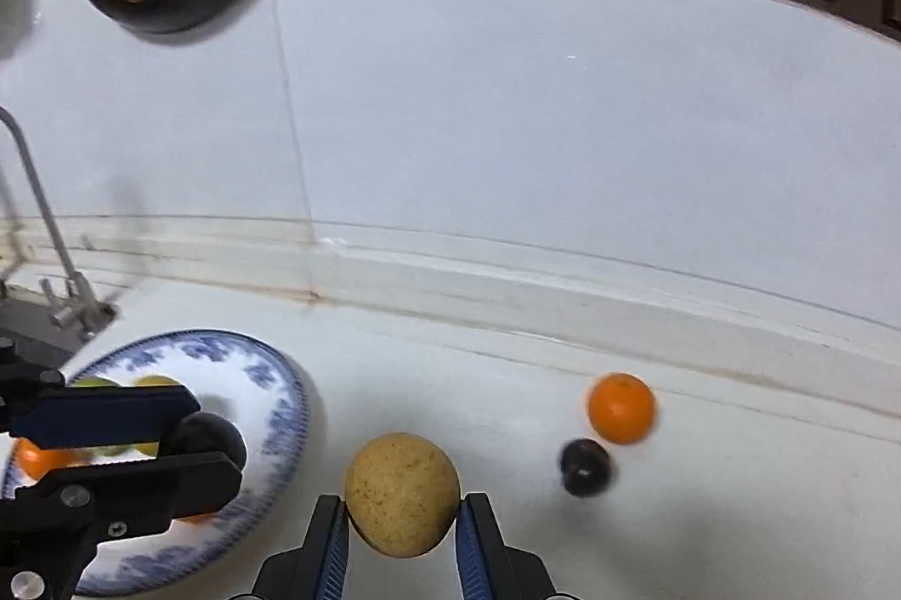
Query: If y coordinates were measured upward from the bottom edge of the photo, which of the faucet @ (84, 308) or the small dark fruit @ (585, 465) would have the larger y?
Result: The faucet
Query: Spin the picture a full turn in its own plane. Which side of the small dark fruit @ (585, 465) is the faucet on then, left or right?
Result: Left
Query: If the robot clears objects from right to left in the image, which does it pick first, the round tan speckled fruit @ (400, 488) or the small orange fruit @ (622, 407)?
Result: The small orange fruit
Query: Scanning the image from left to right, is the faucet passed before the round tan speckled fruit @ (400, 488)?
Result: Yes
Query: Assuming they are the same real size, which would fill less of this camera's frame, the small dark fruit @ (585, 465) or the round tan speckled fruit @ (400, 488)?
Result: The small dark fruit
Query: If the camera may only move in a straight line, which of the round tan speckled fruit @ (400, 488) or the faucet is the longer trip to bump?
Result: The faucet
